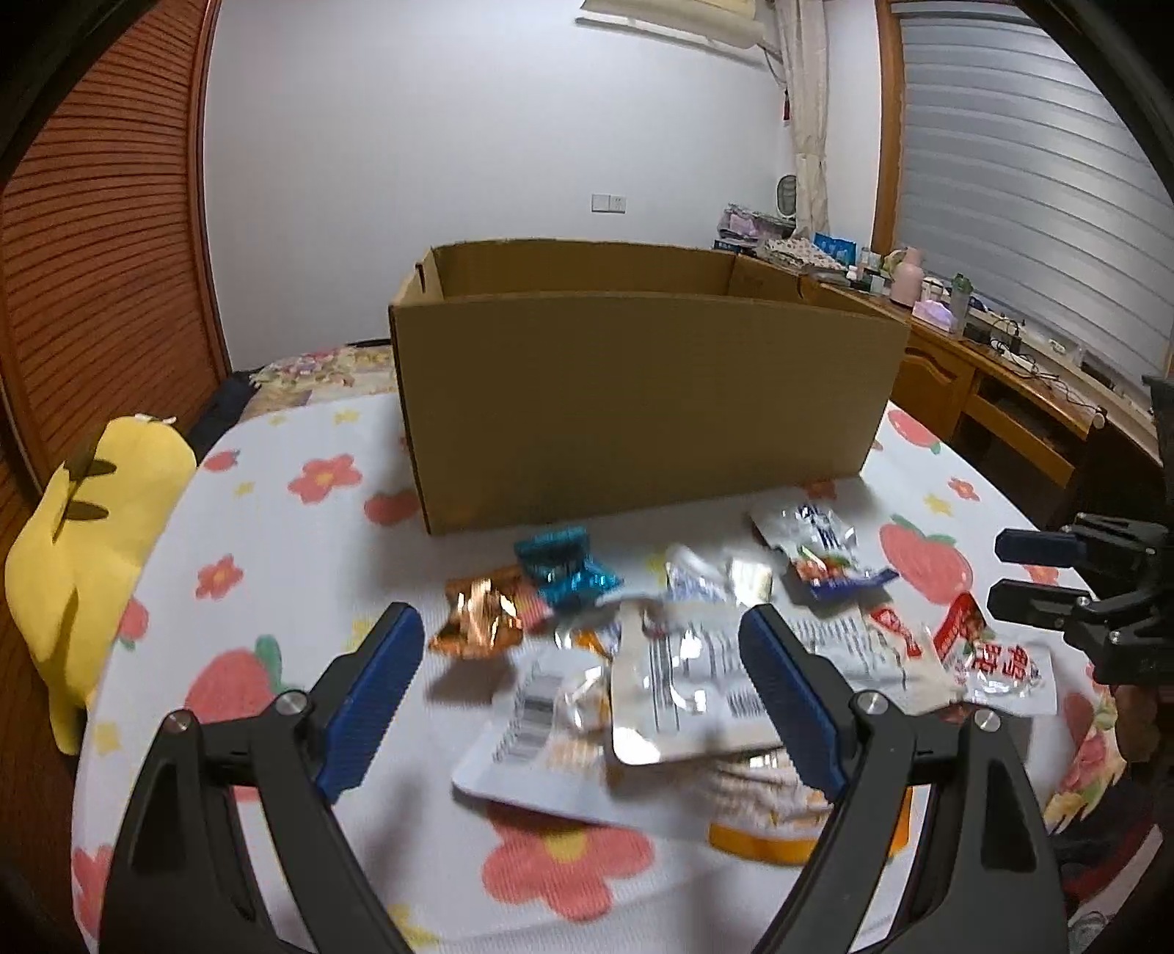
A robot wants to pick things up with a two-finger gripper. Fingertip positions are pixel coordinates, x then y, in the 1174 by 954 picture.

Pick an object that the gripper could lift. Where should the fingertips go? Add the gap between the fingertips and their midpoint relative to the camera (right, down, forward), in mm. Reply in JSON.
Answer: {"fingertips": [[408, 660], [549, 630]], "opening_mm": 59, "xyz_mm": [-42, 64, 168]}

